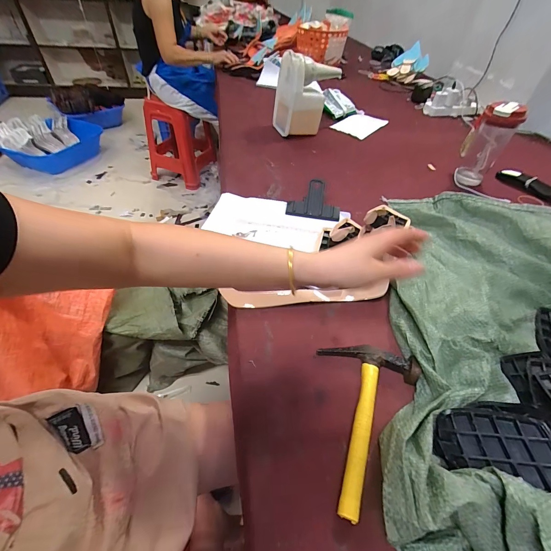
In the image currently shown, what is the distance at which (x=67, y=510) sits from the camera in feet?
0.93

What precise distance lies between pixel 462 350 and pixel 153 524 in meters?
0.45

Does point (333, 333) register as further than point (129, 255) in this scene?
Yes

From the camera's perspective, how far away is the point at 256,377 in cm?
39.3

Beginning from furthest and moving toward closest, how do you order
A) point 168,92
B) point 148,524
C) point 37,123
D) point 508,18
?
point 37,123
point 168,92
point 508,18
point 148,524

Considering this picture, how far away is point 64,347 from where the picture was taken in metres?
0.76

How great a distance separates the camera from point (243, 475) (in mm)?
317

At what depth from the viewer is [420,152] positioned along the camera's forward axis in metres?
0.91

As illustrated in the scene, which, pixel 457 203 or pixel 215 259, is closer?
pixel 215 259

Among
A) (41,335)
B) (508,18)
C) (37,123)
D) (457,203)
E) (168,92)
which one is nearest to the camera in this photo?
(457,203)

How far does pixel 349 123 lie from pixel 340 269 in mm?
901

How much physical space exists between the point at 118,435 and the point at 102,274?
23.4cm

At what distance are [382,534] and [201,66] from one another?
68.23 inches

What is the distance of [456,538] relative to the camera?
262 millimetres

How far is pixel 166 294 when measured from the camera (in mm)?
851

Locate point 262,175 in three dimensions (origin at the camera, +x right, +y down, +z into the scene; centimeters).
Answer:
(-3.3, -26.5, 74.8)

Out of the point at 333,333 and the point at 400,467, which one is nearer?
the point at 400,467

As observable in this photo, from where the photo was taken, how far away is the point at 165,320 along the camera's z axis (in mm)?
809

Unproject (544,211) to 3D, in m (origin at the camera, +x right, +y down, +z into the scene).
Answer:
(0.552, -0.131, 0.580)

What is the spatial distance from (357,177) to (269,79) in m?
0.74

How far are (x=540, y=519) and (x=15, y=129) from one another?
2.75 m

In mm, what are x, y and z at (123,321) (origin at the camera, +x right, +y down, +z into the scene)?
(-427, 130, 797)

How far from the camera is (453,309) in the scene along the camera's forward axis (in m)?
0.44
